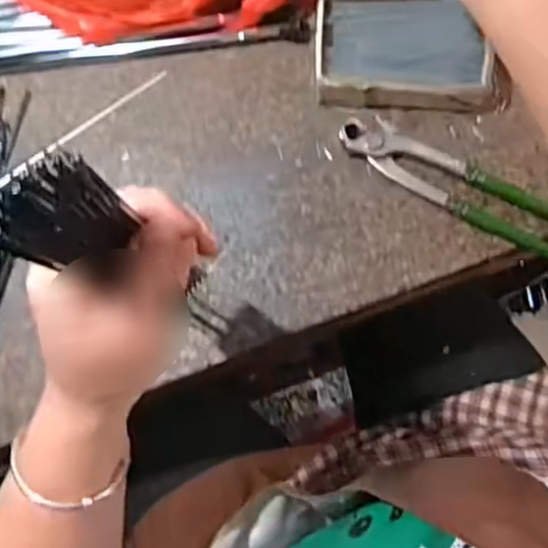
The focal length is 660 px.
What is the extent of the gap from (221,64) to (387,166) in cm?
16.0

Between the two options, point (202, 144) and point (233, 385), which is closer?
point (202, 144)

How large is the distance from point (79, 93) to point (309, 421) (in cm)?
85.0

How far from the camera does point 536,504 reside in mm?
298

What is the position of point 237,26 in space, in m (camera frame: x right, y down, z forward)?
(-0.029, -0.194, 0.505)

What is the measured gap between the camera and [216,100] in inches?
20.19

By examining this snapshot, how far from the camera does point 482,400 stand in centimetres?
58.5

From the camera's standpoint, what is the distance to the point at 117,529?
368 millimetres

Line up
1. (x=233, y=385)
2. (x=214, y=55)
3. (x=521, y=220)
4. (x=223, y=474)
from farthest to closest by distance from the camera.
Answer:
(x=233, y=385)
(x=223, y=474)
(x=214, y=55)
(x=521, y=220)

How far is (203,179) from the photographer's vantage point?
504mm

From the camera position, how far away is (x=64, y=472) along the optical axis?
314 mm

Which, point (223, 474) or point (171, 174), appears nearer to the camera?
point (171, 174)

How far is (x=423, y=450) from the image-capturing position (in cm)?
53.0

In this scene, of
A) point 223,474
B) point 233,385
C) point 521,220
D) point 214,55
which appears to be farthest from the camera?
point 233,385

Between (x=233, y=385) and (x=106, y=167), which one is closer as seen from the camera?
(x=106, y=167)

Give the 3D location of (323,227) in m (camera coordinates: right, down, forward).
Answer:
(0.037, -0.035, 0.491)

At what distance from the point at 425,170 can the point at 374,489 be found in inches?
10.02

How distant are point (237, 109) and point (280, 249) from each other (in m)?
0.118

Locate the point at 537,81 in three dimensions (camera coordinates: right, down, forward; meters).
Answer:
(0.149, -0.108, 0.356)

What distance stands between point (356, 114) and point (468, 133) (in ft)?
0.289

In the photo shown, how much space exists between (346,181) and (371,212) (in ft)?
0.097

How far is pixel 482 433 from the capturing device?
53.8 centimetres

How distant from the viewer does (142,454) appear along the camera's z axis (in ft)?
2.903
